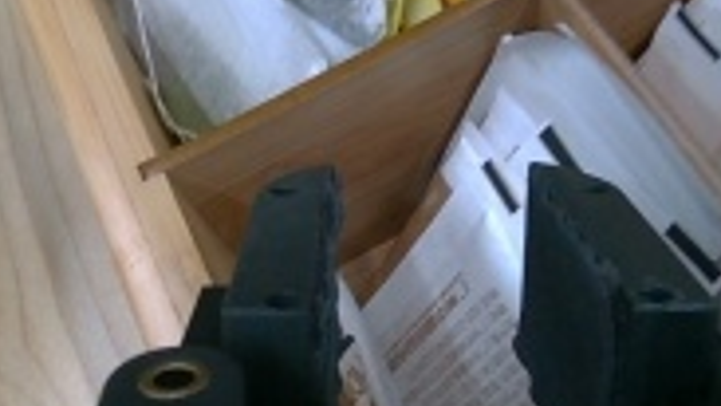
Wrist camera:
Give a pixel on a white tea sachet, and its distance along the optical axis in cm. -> x=455, y=340, 14.4 cm
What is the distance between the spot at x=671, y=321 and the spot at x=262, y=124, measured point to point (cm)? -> 7.9 cm.
